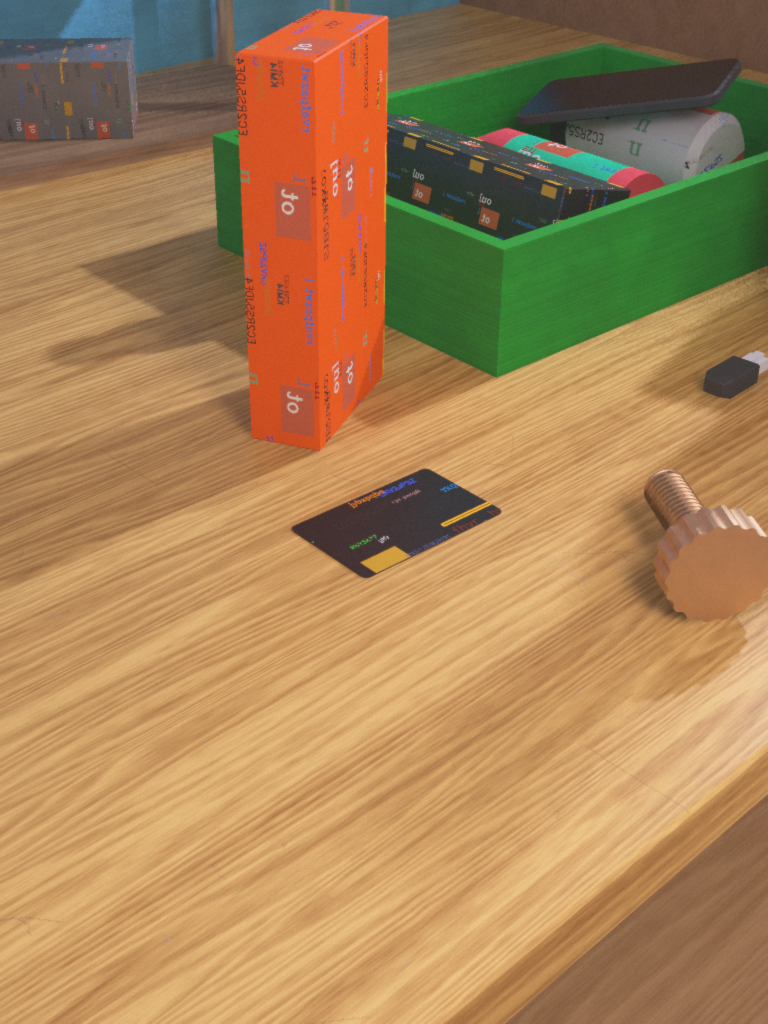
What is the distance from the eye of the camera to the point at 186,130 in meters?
1.134

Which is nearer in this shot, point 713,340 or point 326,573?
point 326,573

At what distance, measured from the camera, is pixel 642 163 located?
1.009m

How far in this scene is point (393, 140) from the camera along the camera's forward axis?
2.940 feet

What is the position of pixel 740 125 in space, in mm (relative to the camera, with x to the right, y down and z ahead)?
(263, -285, 1050)

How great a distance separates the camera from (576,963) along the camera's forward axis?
1.270 metres

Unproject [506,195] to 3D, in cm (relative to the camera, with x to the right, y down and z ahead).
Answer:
(7.2, -18.5, 83.5)

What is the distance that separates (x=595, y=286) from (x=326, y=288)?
0.203 meters

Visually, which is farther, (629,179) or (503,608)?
(629,179)

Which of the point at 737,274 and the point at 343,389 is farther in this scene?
the point at 737,274

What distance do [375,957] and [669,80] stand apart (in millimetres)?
724

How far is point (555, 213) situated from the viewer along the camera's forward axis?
2.661 ft

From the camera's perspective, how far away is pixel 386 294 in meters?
0.837

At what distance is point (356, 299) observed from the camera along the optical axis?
72.4 cm

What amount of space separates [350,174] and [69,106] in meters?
0.496

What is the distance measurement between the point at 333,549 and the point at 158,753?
14.9 centimetres

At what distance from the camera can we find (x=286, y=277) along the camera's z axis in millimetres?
673
